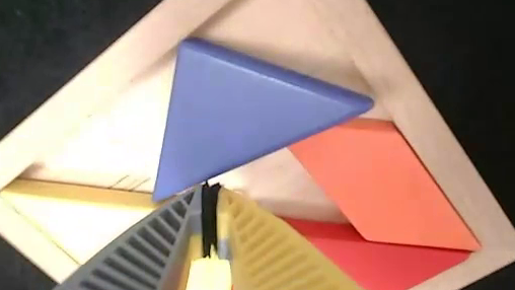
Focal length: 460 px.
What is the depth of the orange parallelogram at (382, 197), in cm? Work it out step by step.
Real size ≈ 2.5 cm
Opposite edges: (350, 222), (424, 167)
Size in pixels = √((424 − 350)² + (222 − 167)²) = 92 px
Depth = focal length × real size / size in pixels = 460 × 2.5 / 92 = 12.5 cm
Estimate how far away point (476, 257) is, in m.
0.136
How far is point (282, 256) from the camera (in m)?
0.099
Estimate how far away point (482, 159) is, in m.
0.129
